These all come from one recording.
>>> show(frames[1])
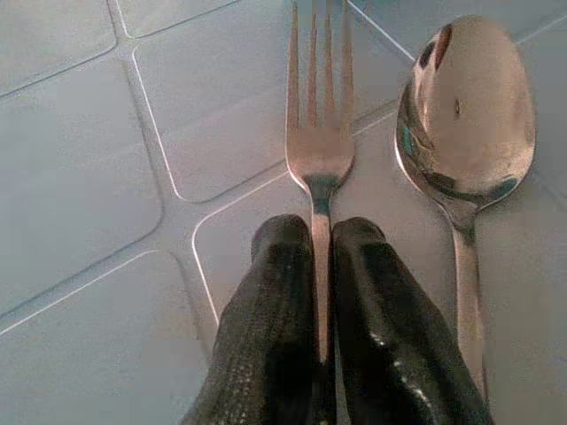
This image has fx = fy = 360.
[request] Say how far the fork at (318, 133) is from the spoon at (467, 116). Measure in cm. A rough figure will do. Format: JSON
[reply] {"estimate_cm": 4}
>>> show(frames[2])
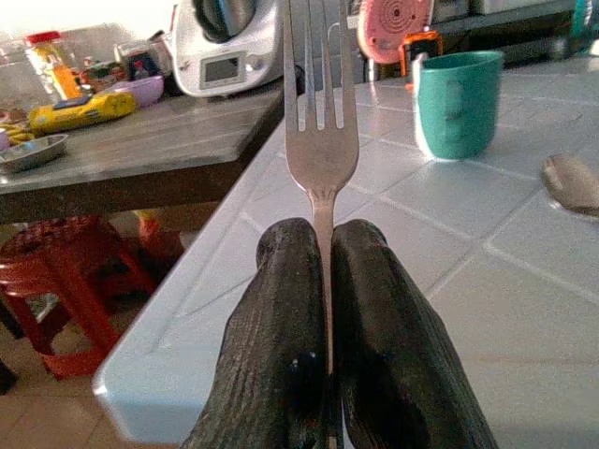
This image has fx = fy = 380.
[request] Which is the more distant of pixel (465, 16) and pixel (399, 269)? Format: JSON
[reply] {"estimate": "pixel (465, 16)"}
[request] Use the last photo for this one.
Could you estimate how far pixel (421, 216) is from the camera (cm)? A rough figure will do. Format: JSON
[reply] {"estimate_cm": 30}
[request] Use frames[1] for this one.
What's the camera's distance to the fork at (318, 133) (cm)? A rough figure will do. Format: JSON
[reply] {"estimate_cm": 12}
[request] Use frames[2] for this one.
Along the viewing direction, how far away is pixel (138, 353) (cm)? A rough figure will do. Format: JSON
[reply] {"estimate_cm": 23}
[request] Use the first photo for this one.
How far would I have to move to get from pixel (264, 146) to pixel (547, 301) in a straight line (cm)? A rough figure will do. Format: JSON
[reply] {"estimate_cm": 9}
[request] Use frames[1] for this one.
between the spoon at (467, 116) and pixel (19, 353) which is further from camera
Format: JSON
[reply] {"estimate": "spoon at (467, 116)"}
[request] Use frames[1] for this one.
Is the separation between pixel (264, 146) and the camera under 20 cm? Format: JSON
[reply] {"estimate": true}
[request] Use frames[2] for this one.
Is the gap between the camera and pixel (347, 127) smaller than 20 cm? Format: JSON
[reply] {"estimate": true}
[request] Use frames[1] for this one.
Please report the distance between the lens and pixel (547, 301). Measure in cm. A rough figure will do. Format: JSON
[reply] {"estimate_cm": 9}
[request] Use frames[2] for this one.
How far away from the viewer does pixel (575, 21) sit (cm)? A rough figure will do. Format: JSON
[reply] {"estimate_cm": 64}
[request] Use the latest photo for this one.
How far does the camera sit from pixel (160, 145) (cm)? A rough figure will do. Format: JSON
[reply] {"estimate_cm": 67}
